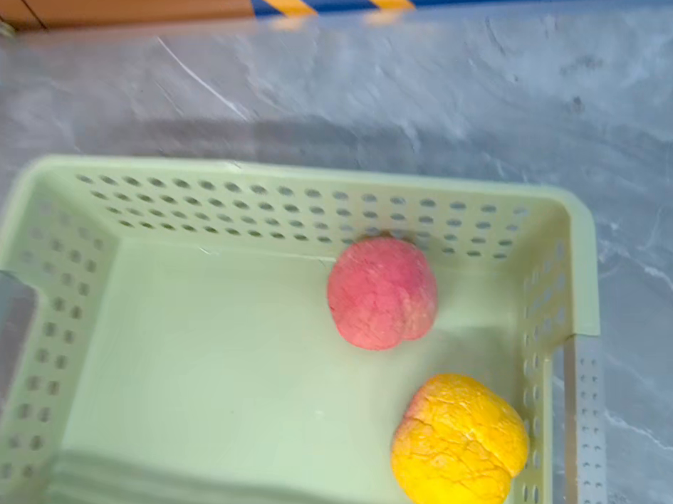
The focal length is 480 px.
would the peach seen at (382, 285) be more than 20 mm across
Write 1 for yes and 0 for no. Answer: 1
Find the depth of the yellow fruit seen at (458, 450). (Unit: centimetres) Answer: 21.8
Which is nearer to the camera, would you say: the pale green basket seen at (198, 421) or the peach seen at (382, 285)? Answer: peach
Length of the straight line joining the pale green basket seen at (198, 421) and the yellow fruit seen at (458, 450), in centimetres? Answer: 15.5
